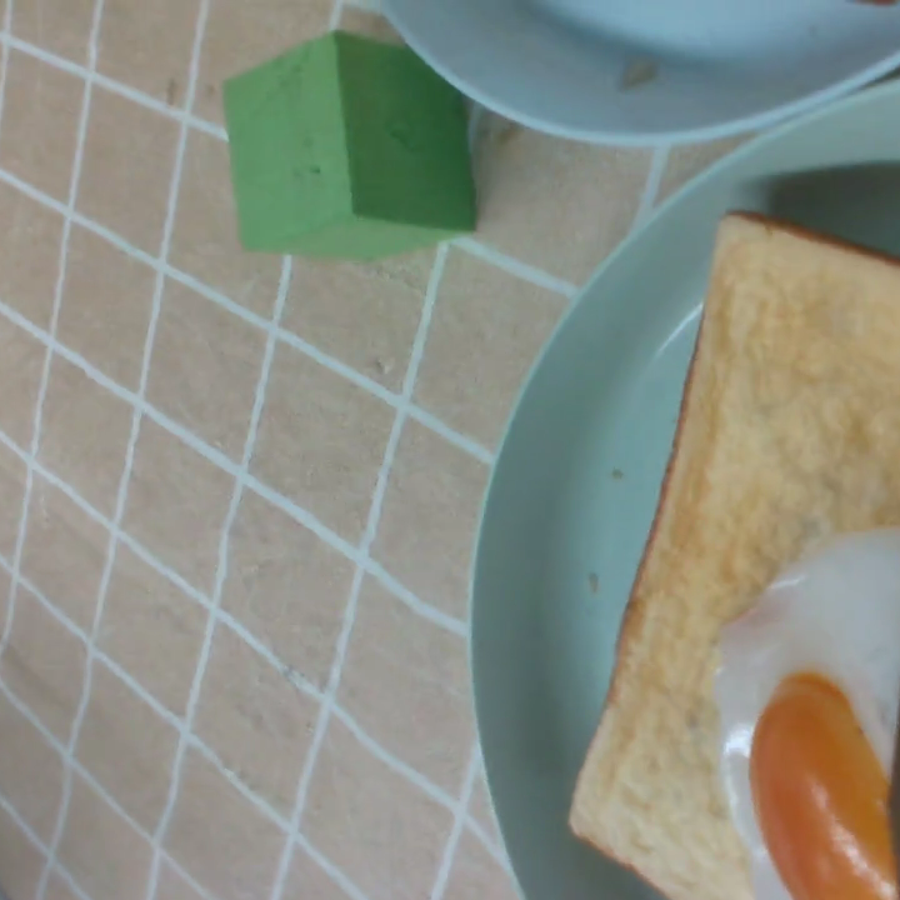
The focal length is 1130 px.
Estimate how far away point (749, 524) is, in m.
0.180
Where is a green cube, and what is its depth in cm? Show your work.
Pixel: (348, 116)
Edge pixels: (231, 158), (467, 132)
Size in the image = √((467 − 231)² + (158 − 132)²) = 237 px
Physical size ≈ 4.8 cm
Depth = focal length × physical size / size in the image = 1130 × 4.8 / 237 = 22.9 cm
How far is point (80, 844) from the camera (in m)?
0.360
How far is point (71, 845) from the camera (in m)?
0.363
